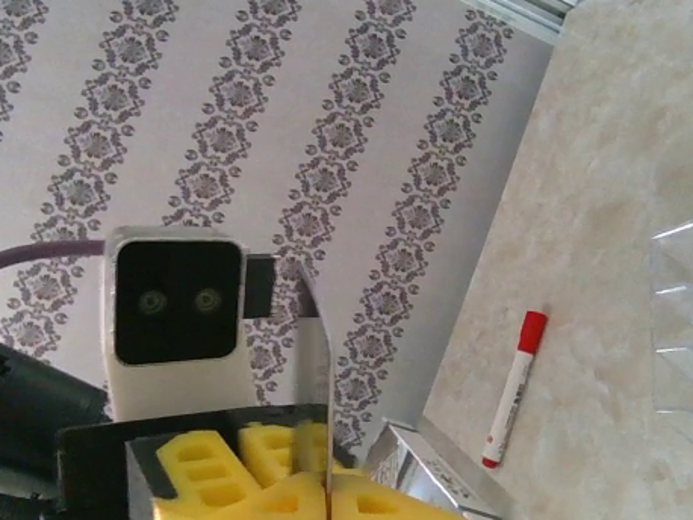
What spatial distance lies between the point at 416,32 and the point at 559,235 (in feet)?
1.14

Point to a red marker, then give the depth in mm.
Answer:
[515,389], 530 mm

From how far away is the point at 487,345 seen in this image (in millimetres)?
627

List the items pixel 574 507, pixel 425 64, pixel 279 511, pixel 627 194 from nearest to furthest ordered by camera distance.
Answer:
pixel 279 511 < pixel 574 507 < pixel 627 194 < pixel 425 64

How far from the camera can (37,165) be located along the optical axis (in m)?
0.67

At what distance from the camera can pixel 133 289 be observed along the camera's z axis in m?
0.18

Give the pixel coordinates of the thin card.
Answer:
(326, 351)

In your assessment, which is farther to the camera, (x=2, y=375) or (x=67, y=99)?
(x=67, y=99)

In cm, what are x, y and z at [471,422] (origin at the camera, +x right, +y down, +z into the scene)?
(12.5, 16.4, 59.9)

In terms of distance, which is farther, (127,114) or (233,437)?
(127,114)

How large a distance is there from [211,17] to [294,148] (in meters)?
0.18

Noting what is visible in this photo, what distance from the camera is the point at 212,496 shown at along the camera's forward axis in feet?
0.46

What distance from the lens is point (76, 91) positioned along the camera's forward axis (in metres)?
0.68

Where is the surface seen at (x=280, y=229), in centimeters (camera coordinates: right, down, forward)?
(-8.2, -3.8, 74.1)

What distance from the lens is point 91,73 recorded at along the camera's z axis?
0.69 meters

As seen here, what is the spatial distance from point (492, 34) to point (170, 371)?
722 millimetres

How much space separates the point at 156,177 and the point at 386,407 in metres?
0.41

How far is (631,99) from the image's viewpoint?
54.1cm

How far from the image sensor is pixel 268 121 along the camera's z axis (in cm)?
73.4
